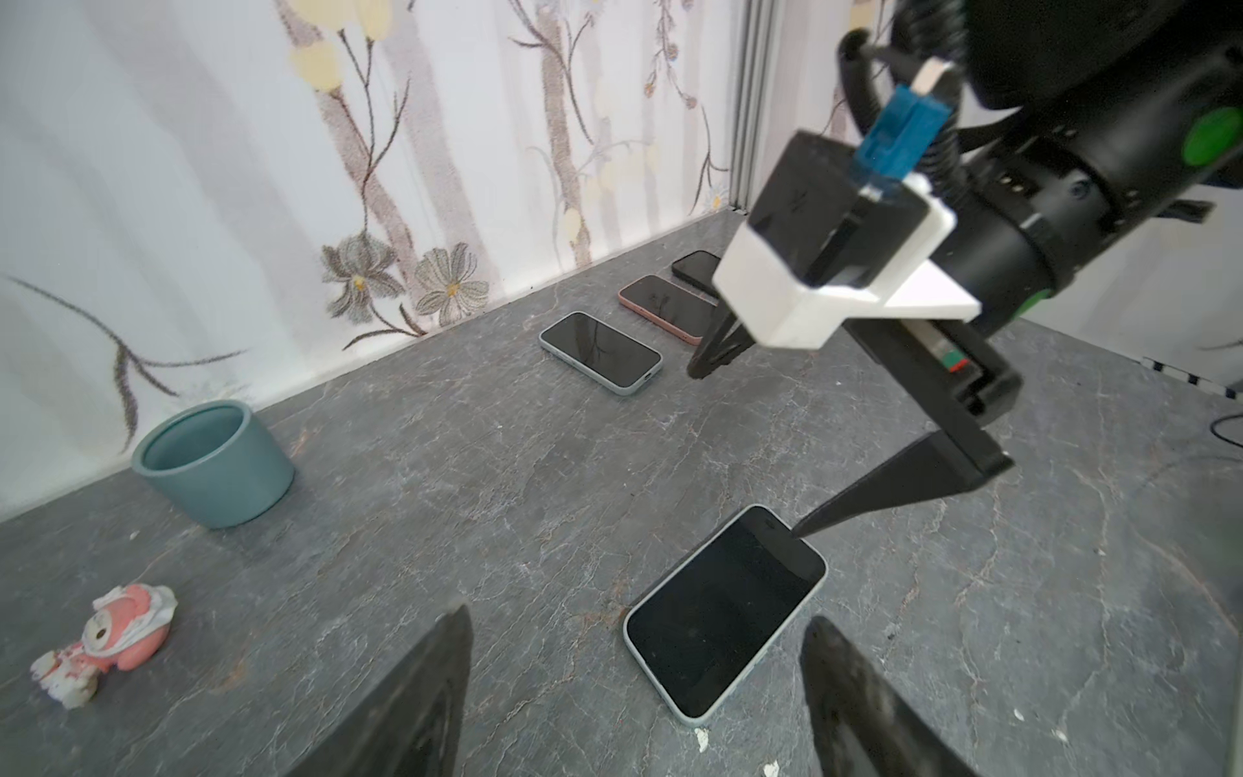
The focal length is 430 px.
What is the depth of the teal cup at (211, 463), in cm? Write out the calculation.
Actual size ~ 10.1 cm
Edge pixels: (174, 416), (253, 517)
Size in pixels = sqrt((253 - 174)**2 + (517 - 416)**2) = 128 px
Depth = focal length * actual size / size in pixels = 430 * 10.1 / 128 = 33.9 cm
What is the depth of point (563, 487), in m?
0.389
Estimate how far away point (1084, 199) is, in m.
0.146
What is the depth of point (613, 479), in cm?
39.4
